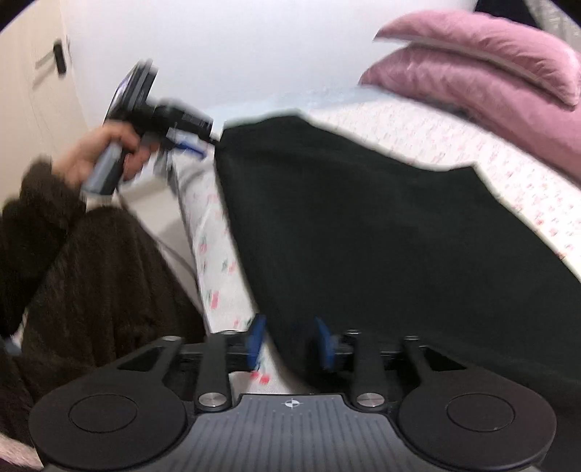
[request] Can you tell how far the point at (x=280, y=132) is from the camera?
[reply] 41.4 cm.
[request] Can you tell how far the point at (x=411, y=312) is from the camera?
[reply] 16.6 cm.
[request] Can you tell how far the point at (x=436, y=42) is from the camera?
[reply] 50.6 cm.
[request] Can you tell how far the point at (x=200, y=51) is from the camera?
[reply] 102.6 cm.
